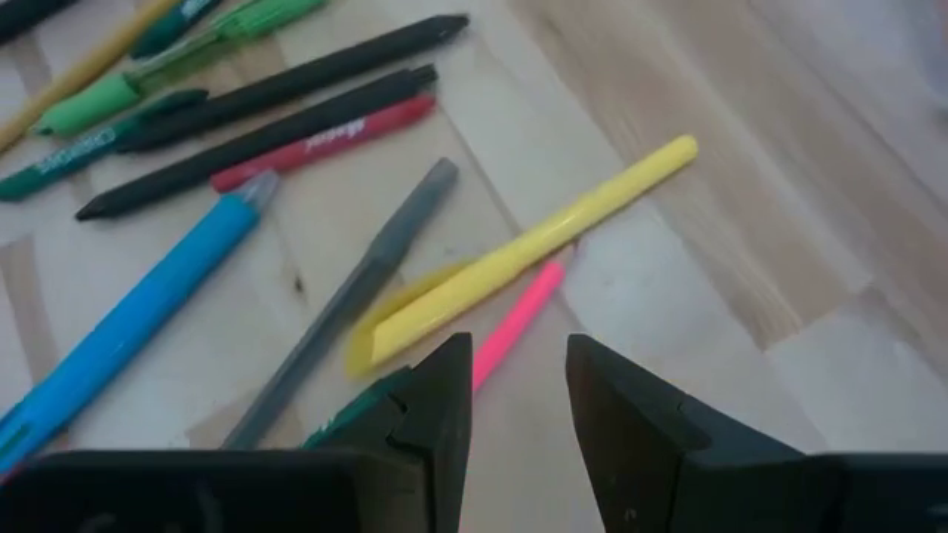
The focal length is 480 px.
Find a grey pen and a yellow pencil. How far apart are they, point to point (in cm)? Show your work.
Grey pen: pixel (387, 252), depth ≈ 16.3 cm
Yellow pencil: pixel (492, 273), depth ≈ 15.5 cm
Gap in the image plane ≈ 3.6 cm
Depth gap = 16.3 − 15.5 = 0.8 cm
Distance = √(gap in the image plane² + depth gap²) = √(3.6² + 0.8²) = 3.7 cm
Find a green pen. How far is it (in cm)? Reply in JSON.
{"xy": [80, 154], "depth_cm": 18.5}
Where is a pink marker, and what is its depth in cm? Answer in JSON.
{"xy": [541, 289], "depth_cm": 15.7}
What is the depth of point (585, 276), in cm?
16.1
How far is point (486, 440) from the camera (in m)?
0.151
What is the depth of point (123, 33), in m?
0.199
